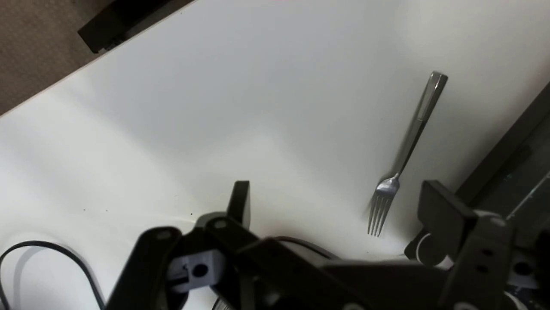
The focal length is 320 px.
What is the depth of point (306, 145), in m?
0.382
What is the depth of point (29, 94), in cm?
113.5
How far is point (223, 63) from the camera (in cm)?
35.1
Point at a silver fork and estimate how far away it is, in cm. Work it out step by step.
Location: (388, 185)
Endpoints: (368, 233), (438, 72)
Apparent size = √((438 − 368)² + (233 − 72)²) = 176 px
Actual size ≈ 21.3 cm
Depth = focal length × actual size / apparent size = 320 × 21.3 / 176 = 38.7 cm
